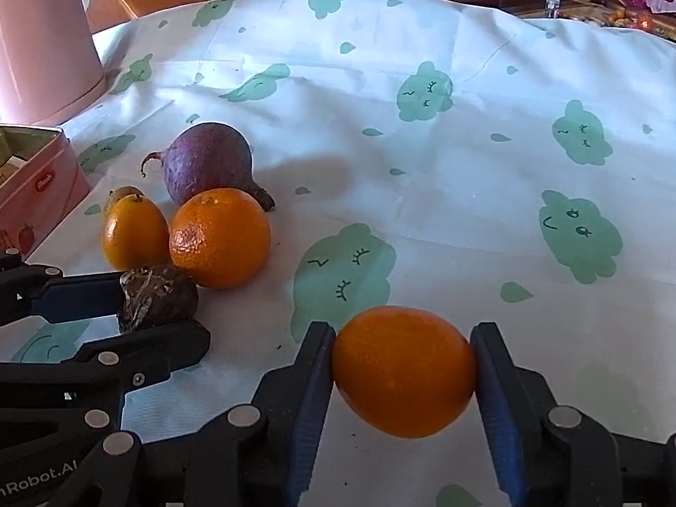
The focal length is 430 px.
The orange near [404, 368] narrower than 0.024 m? Yes or no? no
Which way does the purple fruit near [210, 156] need to move, left or right, to be horizontally centred in the photo? right
To get to the orange near [404, 368], must the purple fruit near [210, 156] move right or left in the picture? right
To get the orange near [404, 368] onto the purple fruit near [210, 156], is the required image direction down or up? up
Against the orange near [404, 368] as a reference, what is the depth of the purple fruit near [210, 156] relative to the camera? Answer farther or closer. farther
